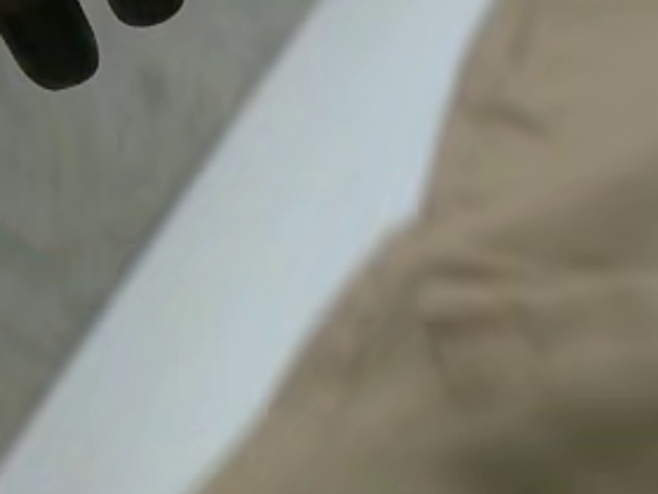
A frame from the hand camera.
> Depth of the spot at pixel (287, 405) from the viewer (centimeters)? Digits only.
41.9
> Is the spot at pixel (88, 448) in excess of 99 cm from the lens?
no
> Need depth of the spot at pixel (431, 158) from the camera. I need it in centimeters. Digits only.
49.0
